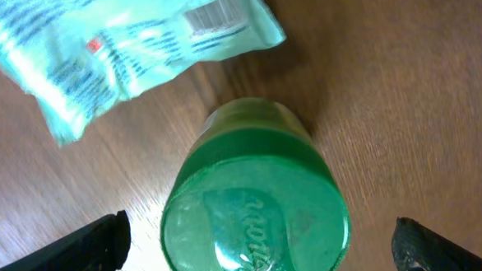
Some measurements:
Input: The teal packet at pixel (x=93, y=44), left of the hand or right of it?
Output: left
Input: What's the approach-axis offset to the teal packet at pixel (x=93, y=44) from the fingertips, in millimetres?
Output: 51 millimetres
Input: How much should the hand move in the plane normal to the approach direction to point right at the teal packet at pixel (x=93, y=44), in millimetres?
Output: left: 72 millimetres, then up: 59 millimetres
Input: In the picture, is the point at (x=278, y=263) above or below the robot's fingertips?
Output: below
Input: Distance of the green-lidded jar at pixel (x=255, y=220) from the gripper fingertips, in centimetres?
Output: 1.2 centimetres
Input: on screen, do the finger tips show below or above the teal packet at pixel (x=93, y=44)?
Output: below
